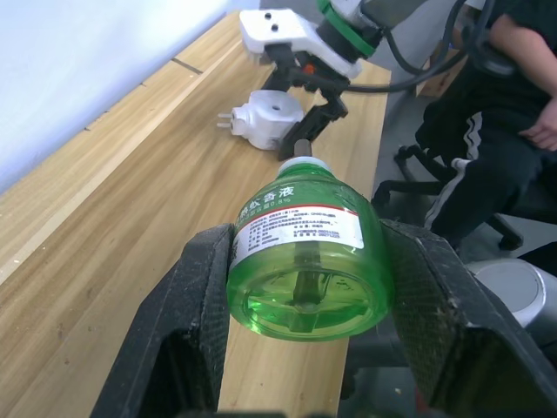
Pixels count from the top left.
Please report the distance between the lens and the mosquito repellent heater at (271, 118). Round it.
Answer:
around 13 inches
Estimate how far from the lens the point at (85, 124) is. Round it.
Answer:
around 14 inches
Please tell me the depth of the person at (501, 104) as seen from the camera. Round it.
Answer:
around 37 inches
Figure out whether the point at (231, 100) or the point at (37, 319) is nearer the camera.
Answer:
the point at (37, 319)
what is distance of the point at (50, 238) to the camera
Round it.
Answer:
around 10 inches
How far does the person at (501, 104) sit from the mosquito repellent heater at (271, 118)? Round it.
Answer:
around 35 inches
The point at (85, 124) is how far from the point at (231, 100)? Round it.
Answer:
around 6 inches
What's the distance from my viewpoint to the point at (145, 245)? Round it.
Answer:
around 10 inches
